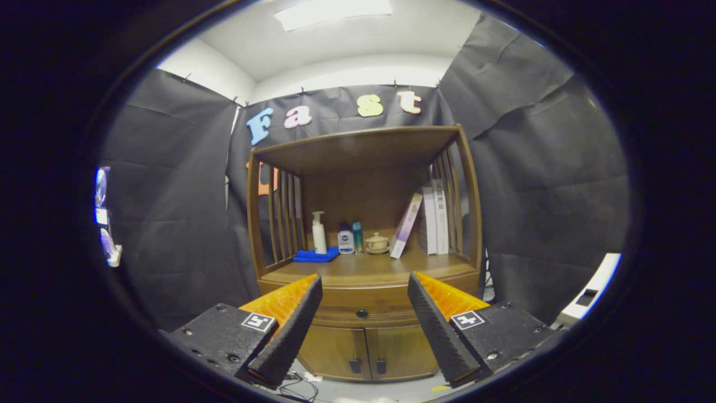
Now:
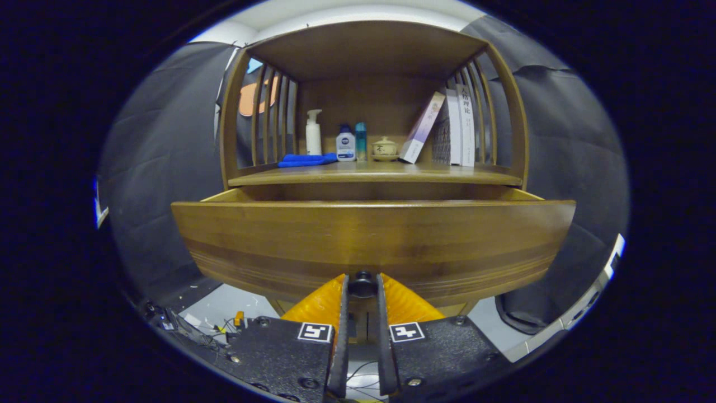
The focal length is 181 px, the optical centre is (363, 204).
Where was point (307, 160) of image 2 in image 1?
[316, 257]
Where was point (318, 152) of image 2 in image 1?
[324, 249]
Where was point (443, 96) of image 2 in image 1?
[420, 196]
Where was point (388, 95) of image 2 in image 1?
[377, 191]
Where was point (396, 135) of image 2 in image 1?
[385, 228]
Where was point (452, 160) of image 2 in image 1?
[429, 251]
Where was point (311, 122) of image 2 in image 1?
[316, 222]
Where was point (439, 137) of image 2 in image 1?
[419, 229]
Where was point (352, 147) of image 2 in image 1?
[351, 243]
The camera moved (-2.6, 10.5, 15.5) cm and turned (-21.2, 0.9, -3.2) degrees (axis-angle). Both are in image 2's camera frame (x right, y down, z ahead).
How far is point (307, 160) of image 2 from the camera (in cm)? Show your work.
Match in image 1: (316, 257)
Lens distortion: too large to triangulate
Depth ≈ 44.7 cm
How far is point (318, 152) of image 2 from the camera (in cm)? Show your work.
Match in image 1: (324, 249)
Lens distortion: too large to triangulate
Depth ≈ 50.4 cm
